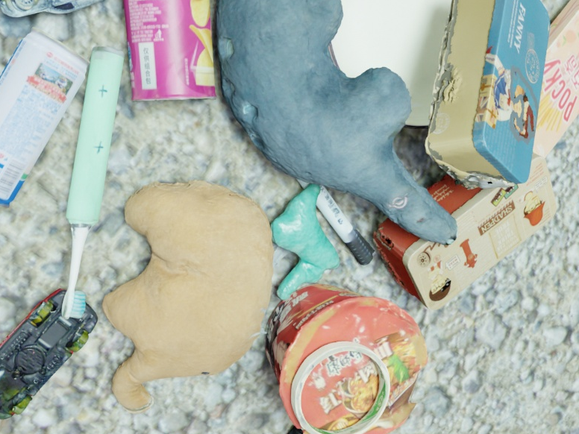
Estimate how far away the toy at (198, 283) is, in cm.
59.9
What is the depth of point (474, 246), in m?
0.636
